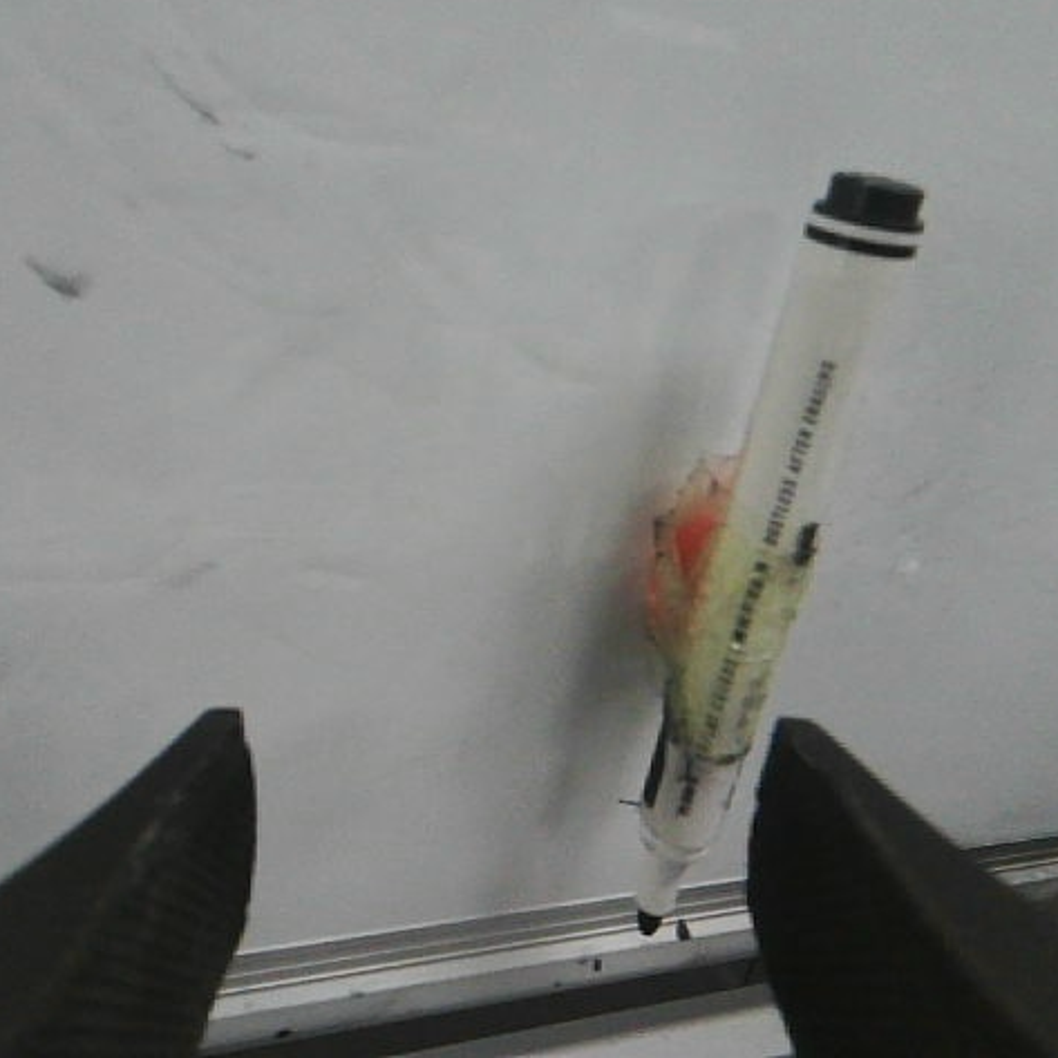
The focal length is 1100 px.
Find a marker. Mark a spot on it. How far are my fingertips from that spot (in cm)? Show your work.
Where the fingertips would meet: at (510, 790), depth: about 11.6 cm
Marker: at (732, 571), depth: about 16.8 cm
Ahead = object depth - fingertip depth = 16.8 - 11.6 = 5.2 cm
Right of the fingertips: about 3.4 cm
Down from the fingertips: about -1.9 cm
Total distance = sqrt(ahead^2 + right^2 + down^2) = sqrt(5.2^2 + 3.4^2 + (-1.9)^2) = 6.5 cm
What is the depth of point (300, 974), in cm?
20.1
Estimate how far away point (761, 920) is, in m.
0.108
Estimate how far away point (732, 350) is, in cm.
17.7
